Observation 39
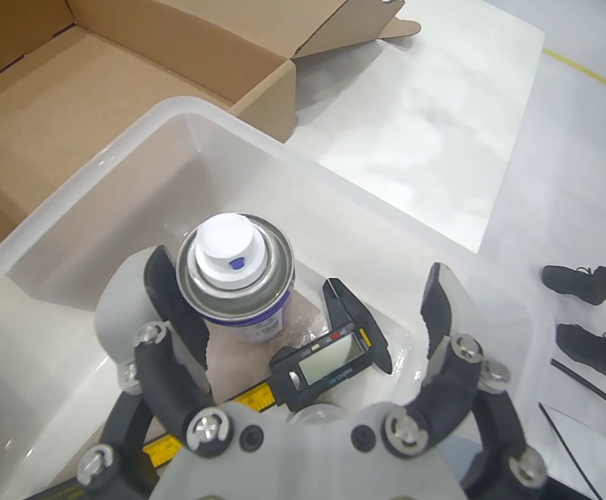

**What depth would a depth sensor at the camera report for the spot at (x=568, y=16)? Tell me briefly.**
That's 2.021 m.

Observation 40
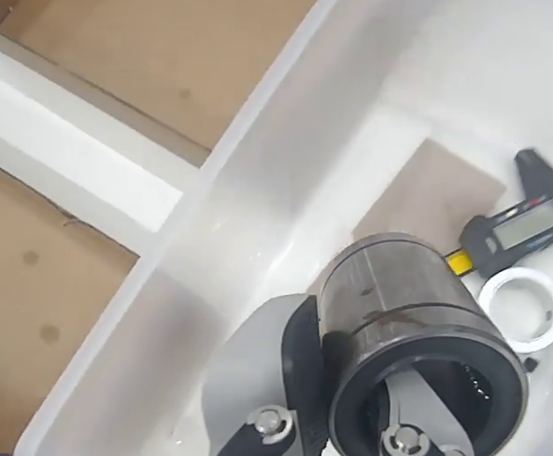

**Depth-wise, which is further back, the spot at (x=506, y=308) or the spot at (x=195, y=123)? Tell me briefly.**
Looks like the spot at (x=195, y=123).

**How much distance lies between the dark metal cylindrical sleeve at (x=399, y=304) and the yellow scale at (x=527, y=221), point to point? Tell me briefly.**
Roughly 0.164 m.

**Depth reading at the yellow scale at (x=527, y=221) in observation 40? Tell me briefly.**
0.233 m.

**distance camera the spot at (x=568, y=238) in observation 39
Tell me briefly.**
1.089 m, roughly.

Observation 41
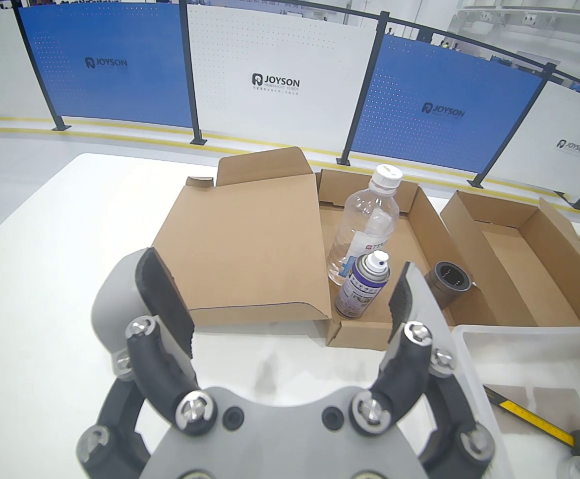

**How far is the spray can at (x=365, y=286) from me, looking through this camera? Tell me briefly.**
About 0.275 m.

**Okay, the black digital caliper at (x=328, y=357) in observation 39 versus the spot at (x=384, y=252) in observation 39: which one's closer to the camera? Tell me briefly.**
The spot at (x=384, y=252) in observation 39 is nearer the lens.

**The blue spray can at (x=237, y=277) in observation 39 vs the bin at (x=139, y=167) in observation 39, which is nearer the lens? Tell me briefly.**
Looks like the blue spray can.

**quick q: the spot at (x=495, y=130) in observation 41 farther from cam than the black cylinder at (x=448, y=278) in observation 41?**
Yes

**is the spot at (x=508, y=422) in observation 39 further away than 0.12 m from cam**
No

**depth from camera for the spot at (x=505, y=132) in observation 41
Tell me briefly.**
About 2.137 m from the camera.

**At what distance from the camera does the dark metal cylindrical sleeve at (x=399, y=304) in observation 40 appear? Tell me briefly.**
About 0.114 m from the camera.

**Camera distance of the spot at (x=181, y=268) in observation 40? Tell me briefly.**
Depth: 0.194 m.

